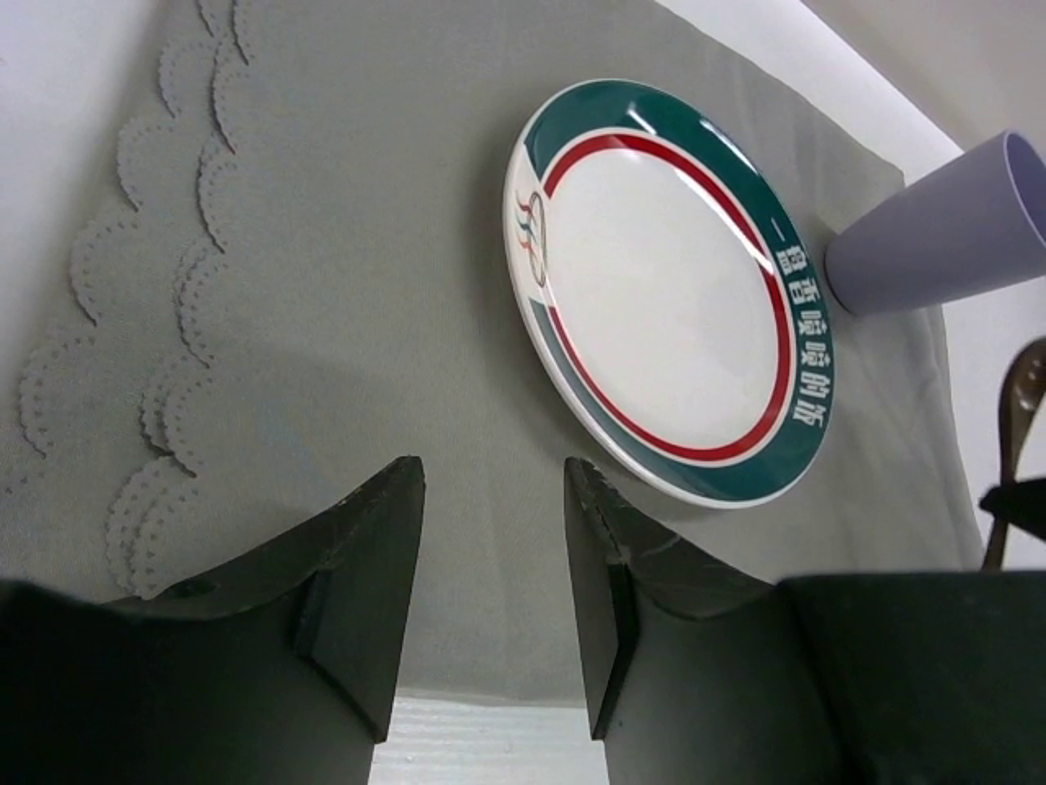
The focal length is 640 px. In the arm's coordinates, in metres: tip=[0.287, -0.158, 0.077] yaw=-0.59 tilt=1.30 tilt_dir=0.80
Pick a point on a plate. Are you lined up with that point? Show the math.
Plate: pixel (670, 295)
Where the gripper would land if it went straight down: (401, 513)
Error right in the image ~ 0.123 m
Error up in the image ~ 0.113 m
Image right, in the arm's axes = (cos(yaw), sin(yaw)) = (cos(-0.59), sin(-0.59)) = (0.831, -0.556)
Image up, in the arm's axes = (-sin(yaw), cos(yaw)) = (0.556, 0.831)
Move = error right * image right + error up * image up = 0.123 * (0.831, -0.556) + 0.113 * (0.556, 0.831) = (0.165, 0.026) m
Goal = tip + move = (0.287, -0.158) + (0.165, 0.026) = (0.452, -0.132) m
Distance to move = sqrt(0.165**2 + 0.026**2) = 0.167 m
Lined up (within 0.02 m)? 0.167 >= 0.02, so no
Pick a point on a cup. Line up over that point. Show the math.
Cup: pixel (948, 229)
Where the gripper would land if it went straight down: (401, 513)
Error right in the image ~ 0.265 m
Error up in the image ~ 0.162 m
Image right, in the arm's axes = (cos(yaw), sin(yaw)) = (cos(-0.59), sin(-0.59)) = (0.831, -0.556)
Image up, in the arm's axes = (-sin(yaw), cos(yaw)) = (0.556, 0.831)
Move = error right * image right + error up * image up = 0.265 * (0.831, -0.556) + 0.162 * (0.556, 0.831) = (0.310, -0.013) m
Goal = tip + move = (0.287, -0.158) + (0.310, -0.013) = (0.597, -0.171) m
Distance to move = sqrt(0.310**2 + (-0.013)**2) = 0.310 m
Lined up before the move (within 0.02 m)? 0.310 >= 0.02, so no
